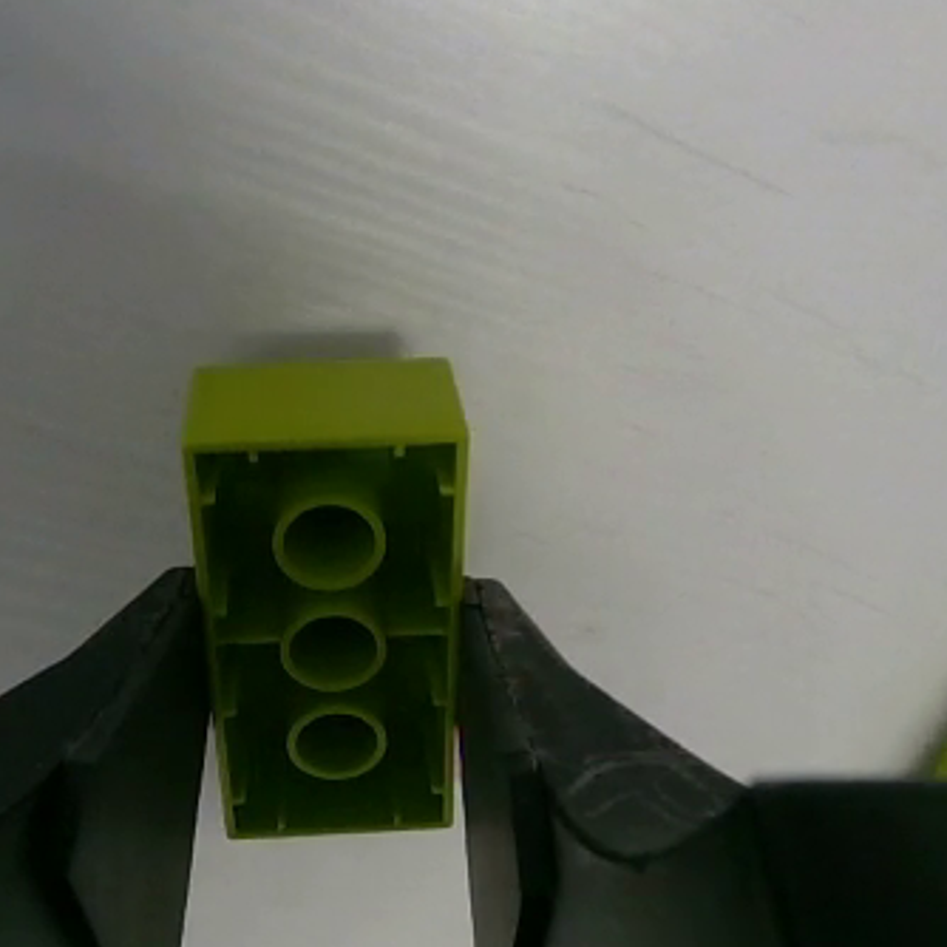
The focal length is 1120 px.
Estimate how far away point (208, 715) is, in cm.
14.1
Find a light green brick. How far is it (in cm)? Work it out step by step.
Pixel: (327, 466)
Endpoints: (202, 599), (460, 599)
Apparent size = 460 − 202 = 258 px
Actual size ≈ 3.0 cm
Distance = focal length × actual size ÷ apparent size = 1120 × 3.0 ÷ 258 = 13.0 cm
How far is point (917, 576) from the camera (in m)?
0.188
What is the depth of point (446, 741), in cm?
14.4
